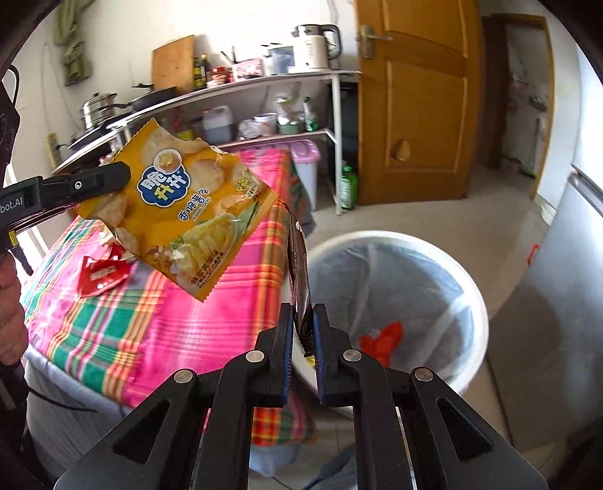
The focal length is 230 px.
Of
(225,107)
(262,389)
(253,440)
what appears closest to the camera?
(262,389)

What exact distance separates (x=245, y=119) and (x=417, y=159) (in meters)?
1.01

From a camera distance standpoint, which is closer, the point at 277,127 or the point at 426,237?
the point at 426,237

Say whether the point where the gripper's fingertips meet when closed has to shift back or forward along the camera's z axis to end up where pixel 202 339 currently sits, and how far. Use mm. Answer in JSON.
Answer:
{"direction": "forward", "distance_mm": 36}

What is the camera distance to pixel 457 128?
3.099 ft

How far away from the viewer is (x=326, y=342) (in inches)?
3.42

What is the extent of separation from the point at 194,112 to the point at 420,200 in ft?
4.78

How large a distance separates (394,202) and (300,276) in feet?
4.22

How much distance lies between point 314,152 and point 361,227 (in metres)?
0.44

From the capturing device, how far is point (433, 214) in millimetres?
1157

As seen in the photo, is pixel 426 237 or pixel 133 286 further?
pixel 426 237

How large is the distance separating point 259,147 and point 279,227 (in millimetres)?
1099

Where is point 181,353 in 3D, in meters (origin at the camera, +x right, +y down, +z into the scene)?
(-0.094, 0.079, 0.154)

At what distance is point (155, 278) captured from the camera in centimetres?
22.2

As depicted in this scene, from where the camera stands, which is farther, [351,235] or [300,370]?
[351,235]

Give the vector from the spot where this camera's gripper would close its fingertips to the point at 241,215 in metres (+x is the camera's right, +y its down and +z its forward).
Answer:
(-0.044, -0.065, 0.037)

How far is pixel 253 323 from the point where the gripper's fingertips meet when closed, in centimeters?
6.3

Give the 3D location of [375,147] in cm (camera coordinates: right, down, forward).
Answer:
(37.5, -53.2, 103.1)

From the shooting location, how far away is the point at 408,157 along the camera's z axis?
106.9 centimetres

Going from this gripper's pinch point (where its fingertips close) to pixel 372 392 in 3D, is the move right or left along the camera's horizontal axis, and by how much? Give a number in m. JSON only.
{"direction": "right", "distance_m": 0.021}

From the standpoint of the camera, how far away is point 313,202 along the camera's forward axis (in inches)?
46.53

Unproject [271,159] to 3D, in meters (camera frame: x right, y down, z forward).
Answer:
(-0.061, -0.201, 0.465)

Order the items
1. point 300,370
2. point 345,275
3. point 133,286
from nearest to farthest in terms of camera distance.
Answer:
point 300,370 → point 133,286 → point 345,275

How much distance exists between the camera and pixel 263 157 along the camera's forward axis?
0.48 m

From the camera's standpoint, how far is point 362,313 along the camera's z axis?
0.37 m

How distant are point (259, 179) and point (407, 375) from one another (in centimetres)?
16.5

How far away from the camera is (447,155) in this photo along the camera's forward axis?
3.474ft
